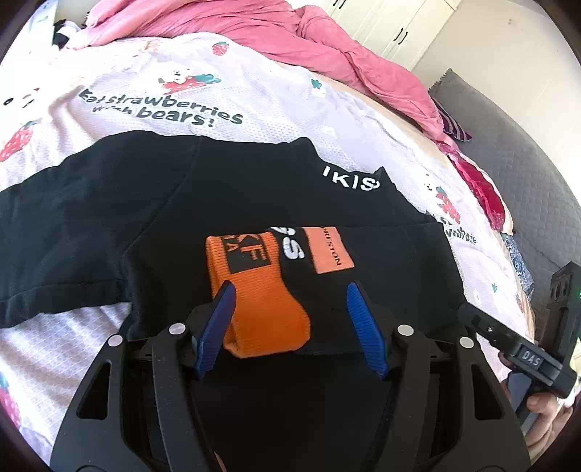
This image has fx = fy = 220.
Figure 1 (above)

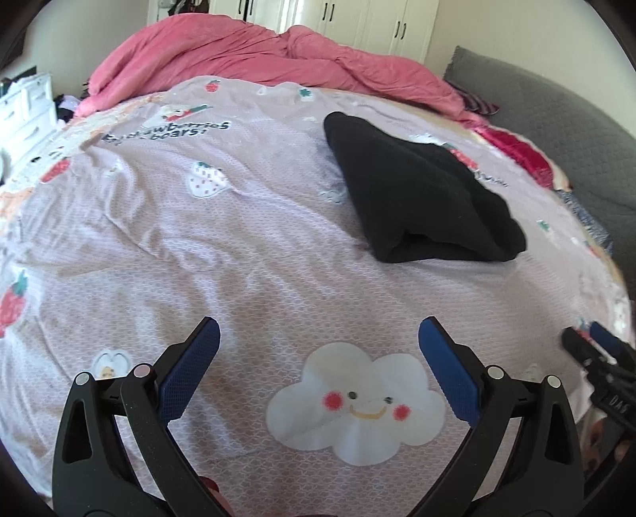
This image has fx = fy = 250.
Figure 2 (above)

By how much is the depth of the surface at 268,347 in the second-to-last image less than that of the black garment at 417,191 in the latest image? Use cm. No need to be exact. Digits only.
7
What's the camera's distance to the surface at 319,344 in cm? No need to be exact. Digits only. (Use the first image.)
14
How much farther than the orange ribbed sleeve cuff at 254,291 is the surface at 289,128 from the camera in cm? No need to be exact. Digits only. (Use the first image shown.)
15
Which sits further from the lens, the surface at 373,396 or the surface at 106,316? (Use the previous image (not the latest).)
surface at 373,396
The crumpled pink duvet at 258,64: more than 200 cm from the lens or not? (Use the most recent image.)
no
